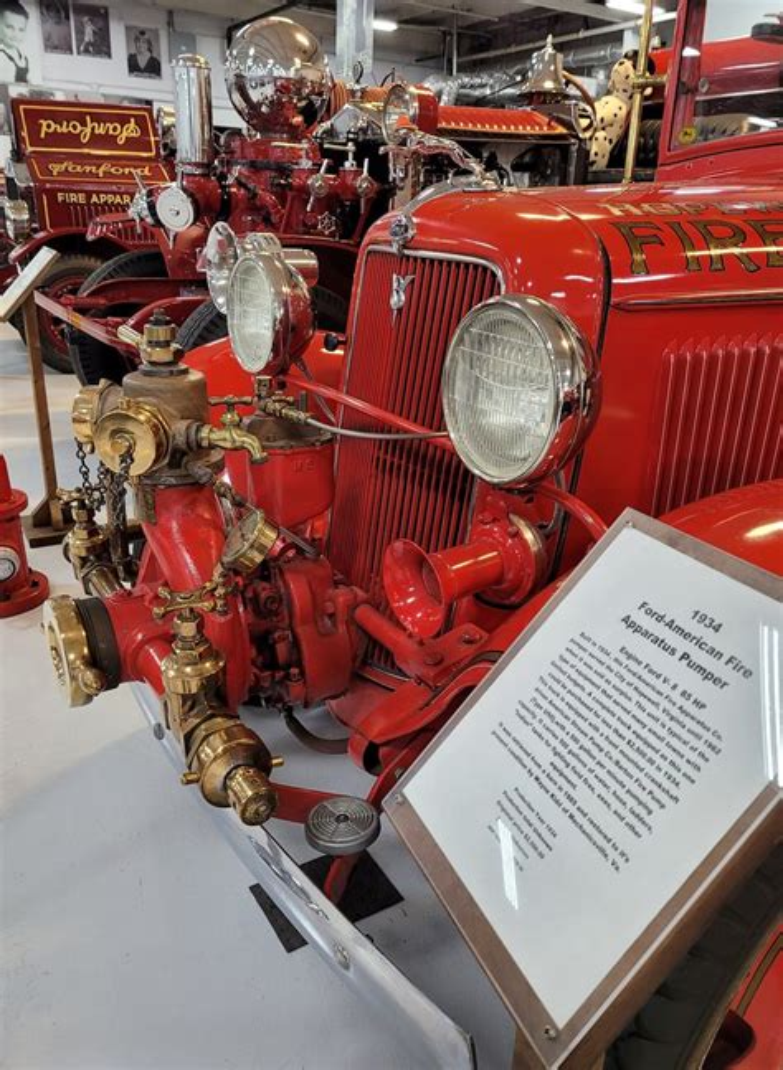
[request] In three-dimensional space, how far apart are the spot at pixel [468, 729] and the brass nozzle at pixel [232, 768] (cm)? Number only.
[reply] 36.1
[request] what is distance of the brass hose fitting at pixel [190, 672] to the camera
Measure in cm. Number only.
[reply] 150.7
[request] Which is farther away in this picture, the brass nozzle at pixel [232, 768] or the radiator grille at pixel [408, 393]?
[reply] radiator grille
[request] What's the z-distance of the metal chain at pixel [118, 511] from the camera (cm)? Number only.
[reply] 182.4
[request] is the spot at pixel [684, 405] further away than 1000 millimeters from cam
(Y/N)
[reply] Y.
